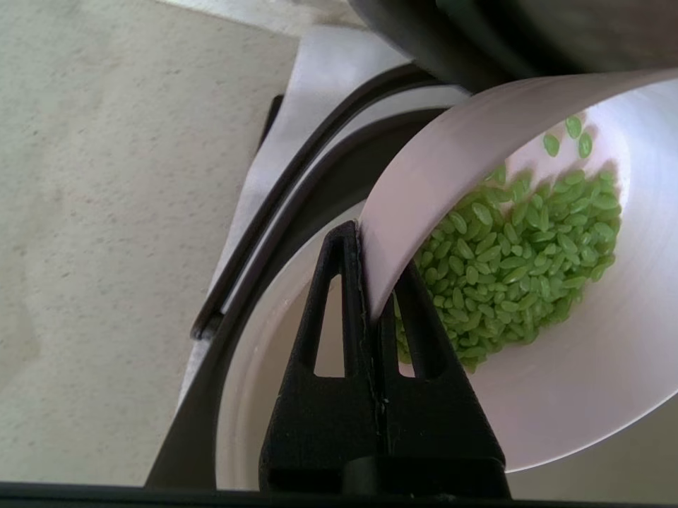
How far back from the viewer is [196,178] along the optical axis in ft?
1.248

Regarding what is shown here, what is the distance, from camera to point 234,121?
389 mm

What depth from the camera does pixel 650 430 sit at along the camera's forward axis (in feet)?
0.827

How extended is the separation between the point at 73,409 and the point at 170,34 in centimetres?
32.3

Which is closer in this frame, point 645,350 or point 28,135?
point 645,350

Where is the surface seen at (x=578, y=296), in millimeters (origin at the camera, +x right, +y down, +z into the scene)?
(91, 16, 180)

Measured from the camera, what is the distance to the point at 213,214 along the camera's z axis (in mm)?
377

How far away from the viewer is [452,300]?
174mm

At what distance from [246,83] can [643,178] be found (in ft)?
1.048

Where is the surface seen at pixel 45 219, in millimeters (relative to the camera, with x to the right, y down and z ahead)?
(-240, -29, 363)

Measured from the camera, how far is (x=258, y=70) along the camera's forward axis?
39.7cm

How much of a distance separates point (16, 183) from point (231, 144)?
0.588 feet

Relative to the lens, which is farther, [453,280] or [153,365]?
[153,365]

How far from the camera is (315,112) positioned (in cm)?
36.8

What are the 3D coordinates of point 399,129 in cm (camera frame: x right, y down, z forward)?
(2.9, -6.1, 22.7)

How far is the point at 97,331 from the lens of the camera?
35.6cm

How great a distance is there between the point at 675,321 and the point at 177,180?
1.120 feet

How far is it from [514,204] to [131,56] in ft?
1.180

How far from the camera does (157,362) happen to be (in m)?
0.357

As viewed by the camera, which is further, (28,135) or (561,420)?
(28,135)

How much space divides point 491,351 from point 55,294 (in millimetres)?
335
